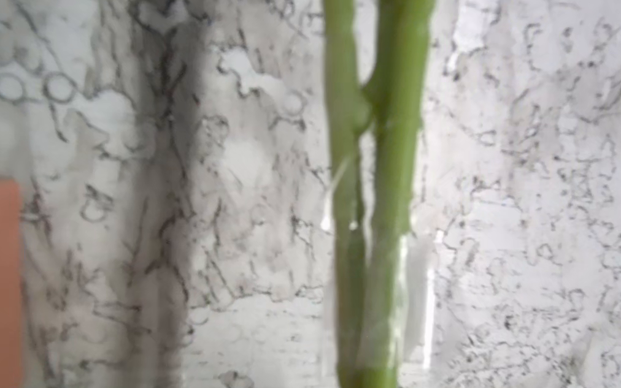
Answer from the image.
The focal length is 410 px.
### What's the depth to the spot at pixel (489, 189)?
about 11.8 cm

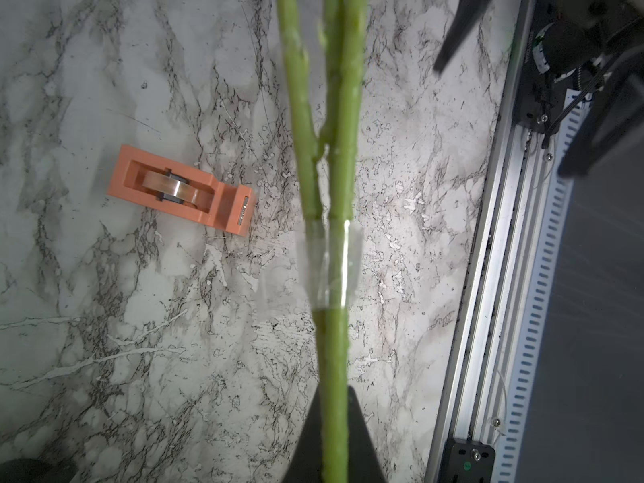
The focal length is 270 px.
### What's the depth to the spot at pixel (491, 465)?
about 34.3 cm

